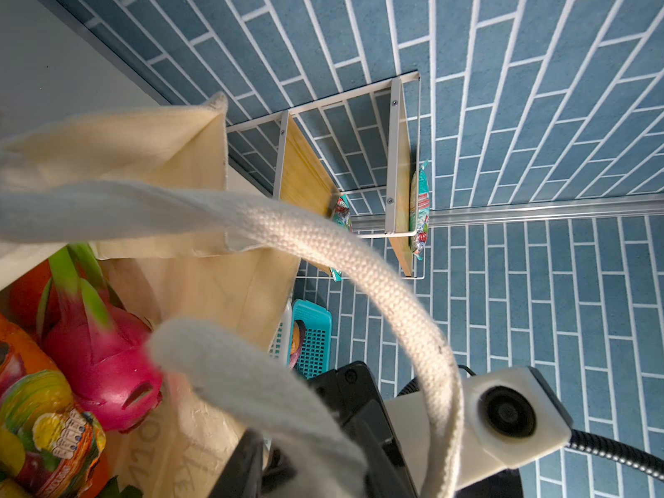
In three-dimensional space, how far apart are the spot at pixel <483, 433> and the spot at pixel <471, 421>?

Approx. 0.6 cm

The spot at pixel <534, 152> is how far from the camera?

Approx. 56.2 cm

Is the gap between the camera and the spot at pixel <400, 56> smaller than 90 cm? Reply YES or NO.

YES

